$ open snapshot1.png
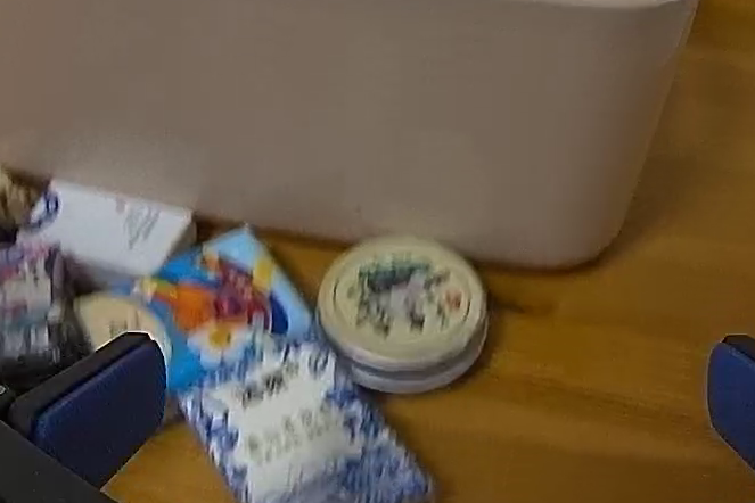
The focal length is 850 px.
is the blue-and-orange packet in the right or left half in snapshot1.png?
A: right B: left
B
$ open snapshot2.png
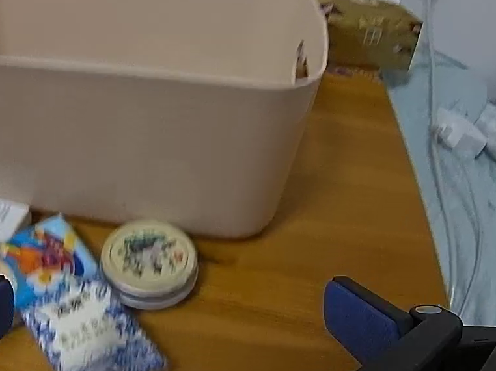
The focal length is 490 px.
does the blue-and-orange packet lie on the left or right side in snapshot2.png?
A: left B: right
A
